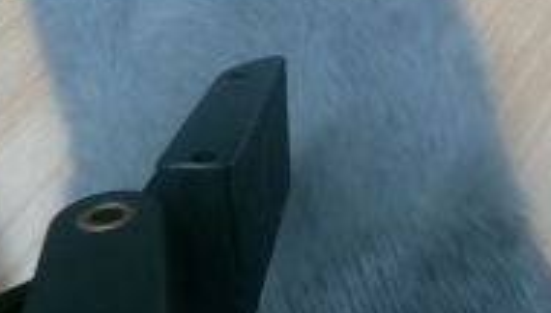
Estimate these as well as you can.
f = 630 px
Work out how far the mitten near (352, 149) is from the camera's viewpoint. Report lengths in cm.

13.9 cm

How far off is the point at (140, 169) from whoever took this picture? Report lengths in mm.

147 mm

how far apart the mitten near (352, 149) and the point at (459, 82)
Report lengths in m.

0.031 m

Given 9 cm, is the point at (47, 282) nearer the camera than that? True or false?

True

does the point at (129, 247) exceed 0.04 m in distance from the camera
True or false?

True

